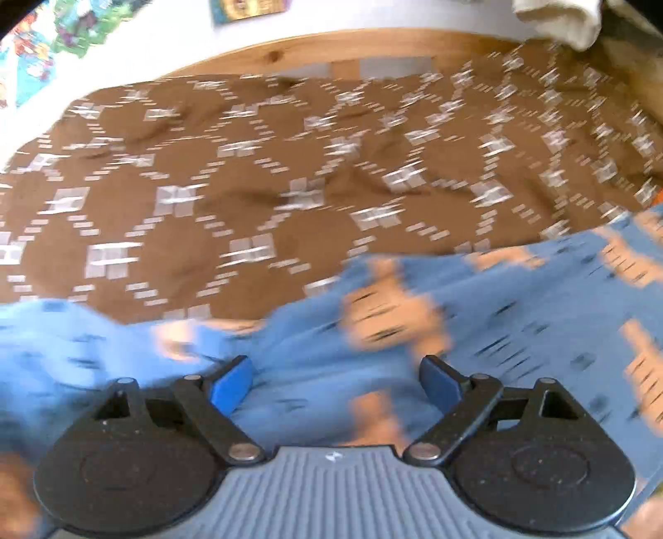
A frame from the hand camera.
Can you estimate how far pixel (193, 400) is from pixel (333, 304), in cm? 10.6 cm
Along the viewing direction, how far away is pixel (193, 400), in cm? 7.8 cm
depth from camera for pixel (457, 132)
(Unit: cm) 29.5 cm
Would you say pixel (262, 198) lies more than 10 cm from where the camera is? Yes
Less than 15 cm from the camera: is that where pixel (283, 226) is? No
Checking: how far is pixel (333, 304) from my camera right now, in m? 0.173 m
